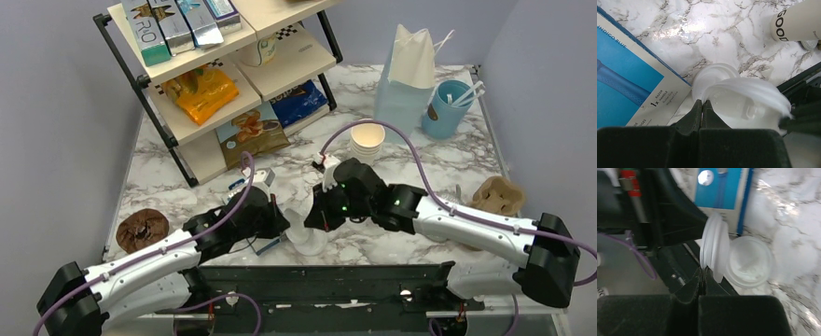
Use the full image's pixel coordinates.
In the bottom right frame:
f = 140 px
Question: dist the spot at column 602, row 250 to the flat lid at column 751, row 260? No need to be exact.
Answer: 0.61 m

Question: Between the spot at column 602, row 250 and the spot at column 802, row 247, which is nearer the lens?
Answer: the spot at column 802, row 247

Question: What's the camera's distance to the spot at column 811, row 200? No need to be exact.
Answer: 0.21 m

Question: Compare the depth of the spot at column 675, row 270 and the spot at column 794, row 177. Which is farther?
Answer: the spot at column 675, row 270

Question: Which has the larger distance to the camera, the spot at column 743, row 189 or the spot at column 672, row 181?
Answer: the spot at column 743, row 189

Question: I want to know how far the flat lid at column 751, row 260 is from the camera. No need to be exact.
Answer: 0.26 m

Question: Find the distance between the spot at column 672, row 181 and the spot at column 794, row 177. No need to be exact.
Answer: 0.19 m

